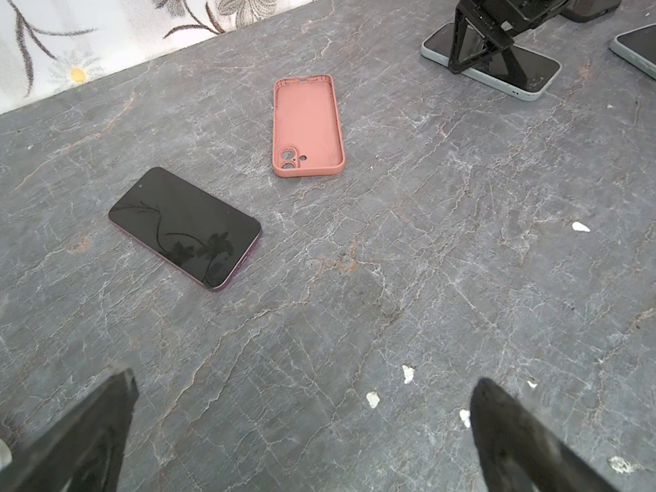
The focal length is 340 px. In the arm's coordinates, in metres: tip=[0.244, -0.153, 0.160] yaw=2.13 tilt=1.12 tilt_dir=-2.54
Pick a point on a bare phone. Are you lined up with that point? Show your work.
Bare phone: at (185, 226)
Going straight down, the gripper lands at: (320, 440)
Error right in the picture: about -0.118 m
Error up in the picture: about 0.156 m
Picture right, in the arm's axes = (cos(yaw), sin(yaw)) = (cos(2.13), sin(2.13)) = (-0.531, 0.848)
Picture up, in the arm's axes = (-sin(yaw), cos(yaw)) = (-0.848, -0.531)
Move = error right * picture right + error up * picture up = -0.118 * (-0.531, 0.848) + 0.156 * (-0.848, -0.531) = (-0.070, -0.183) m
Target = tip + move = (0.244, -0.153) + (-0.070, -0.183) = (0.174, -0.336) m
Distance to move = sqrt((-0.070)^2 + (-0.183)^2) = 0.196 m
Lined up (within 0.02 m)? 0.196 >= 0.02, so no
